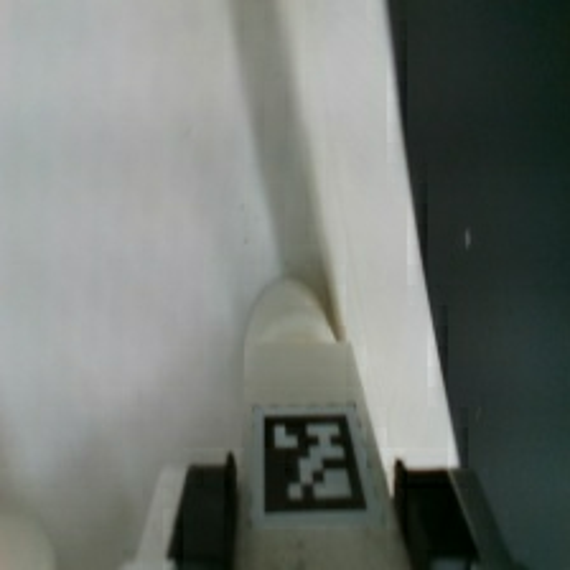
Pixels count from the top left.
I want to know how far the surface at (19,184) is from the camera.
13.7 centimeters.
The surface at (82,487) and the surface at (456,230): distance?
Around 15.3 centimeters, point to point.
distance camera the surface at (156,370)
15.0 centimeters.
